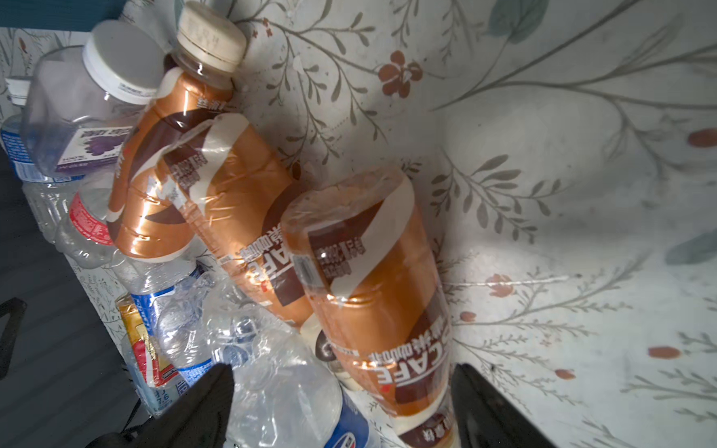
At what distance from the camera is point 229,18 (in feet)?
0.506

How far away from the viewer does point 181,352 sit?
0.198m

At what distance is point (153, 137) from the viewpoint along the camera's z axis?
151mm

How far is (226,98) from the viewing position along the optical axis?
157 millimetres

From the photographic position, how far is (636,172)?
0.100 metres

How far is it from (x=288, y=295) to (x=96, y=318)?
2.430ft

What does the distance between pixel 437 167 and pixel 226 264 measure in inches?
4.51

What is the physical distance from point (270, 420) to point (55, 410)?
746 mm

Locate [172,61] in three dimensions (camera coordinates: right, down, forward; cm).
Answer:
(-9.9, -8.1, 13.9)

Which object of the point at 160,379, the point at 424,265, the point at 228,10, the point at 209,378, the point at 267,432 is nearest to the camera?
the point at 209,378

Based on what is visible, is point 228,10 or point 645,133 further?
point 228,10

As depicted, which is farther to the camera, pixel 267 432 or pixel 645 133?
pixel 267 432

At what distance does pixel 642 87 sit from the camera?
0.303 feet

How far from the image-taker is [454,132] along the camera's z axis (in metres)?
0.122

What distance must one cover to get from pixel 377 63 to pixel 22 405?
2.775 feet

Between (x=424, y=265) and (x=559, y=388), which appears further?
(x=559, y=388)

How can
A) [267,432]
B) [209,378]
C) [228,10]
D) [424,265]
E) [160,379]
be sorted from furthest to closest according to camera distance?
1. [160,379]
2. [228,10]
3. [267,432]
4. [424,265]
5. [209,378]

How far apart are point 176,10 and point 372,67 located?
0.479ft

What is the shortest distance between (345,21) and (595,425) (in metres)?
0.216

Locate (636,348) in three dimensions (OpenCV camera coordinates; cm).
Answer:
(11.4, 4.8, 11.8)

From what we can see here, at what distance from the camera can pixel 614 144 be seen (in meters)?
0.100

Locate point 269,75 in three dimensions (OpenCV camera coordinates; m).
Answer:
(-0.052, -0.081, 0.155)

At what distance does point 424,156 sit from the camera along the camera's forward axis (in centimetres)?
13.1
